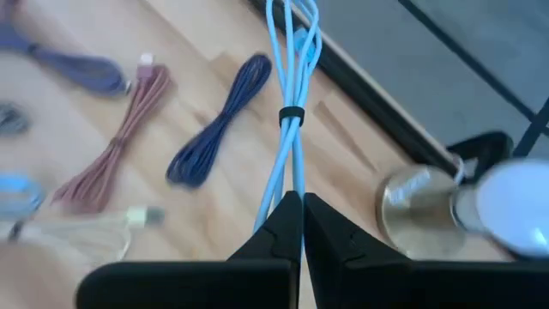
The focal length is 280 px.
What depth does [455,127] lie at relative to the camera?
4.770 feet

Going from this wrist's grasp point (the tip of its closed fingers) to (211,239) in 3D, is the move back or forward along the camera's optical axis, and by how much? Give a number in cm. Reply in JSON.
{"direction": "forward", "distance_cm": 15.4}

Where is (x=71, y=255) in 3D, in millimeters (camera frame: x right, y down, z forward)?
(-174, 84, 237)

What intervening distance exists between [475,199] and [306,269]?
6.11 inches

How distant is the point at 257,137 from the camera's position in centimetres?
30.0

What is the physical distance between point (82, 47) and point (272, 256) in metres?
0.331

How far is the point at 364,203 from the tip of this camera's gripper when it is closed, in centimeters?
21.4

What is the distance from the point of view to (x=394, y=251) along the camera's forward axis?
6.5 cm

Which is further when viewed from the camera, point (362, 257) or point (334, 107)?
point (334, 107)

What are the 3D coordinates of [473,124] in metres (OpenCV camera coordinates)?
(1.041, -0.166, 1.484)

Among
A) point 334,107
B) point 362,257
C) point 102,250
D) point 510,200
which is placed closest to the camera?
point 362,257

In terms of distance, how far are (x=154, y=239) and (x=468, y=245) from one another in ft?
1.057

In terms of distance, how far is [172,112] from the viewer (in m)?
0.289

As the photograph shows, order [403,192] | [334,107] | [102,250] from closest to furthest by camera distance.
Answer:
[102,250], [403,192], [334,107]

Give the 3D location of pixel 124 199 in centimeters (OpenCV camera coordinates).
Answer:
(-13.9, 4.0, 25.8)

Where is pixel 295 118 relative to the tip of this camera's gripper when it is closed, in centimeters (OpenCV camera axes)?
(-0.3, -3.4, 0.5)

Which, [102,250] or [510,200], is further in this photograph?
[102,250]

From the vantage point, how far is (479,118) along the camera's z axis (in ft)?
4.941

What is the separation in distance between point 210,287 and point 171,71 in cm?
30.3

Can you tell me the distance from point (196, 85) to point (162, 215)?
0.138 meters

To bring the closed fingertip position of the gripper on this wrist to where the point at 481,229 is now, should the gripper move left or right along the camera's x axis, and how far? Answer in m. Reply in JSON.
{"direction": "right", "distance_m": 0.148}

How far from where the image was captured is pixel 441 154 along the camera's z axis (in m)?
0.320

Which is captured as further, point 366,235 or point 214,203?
point 214,203

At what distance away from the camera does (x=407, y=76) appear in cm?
148.1

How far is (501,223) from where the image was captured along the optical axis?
188 mm

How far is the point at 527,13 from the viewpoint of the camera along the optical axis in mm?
1812

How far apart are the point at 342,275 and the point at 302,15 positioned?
34.0 cm
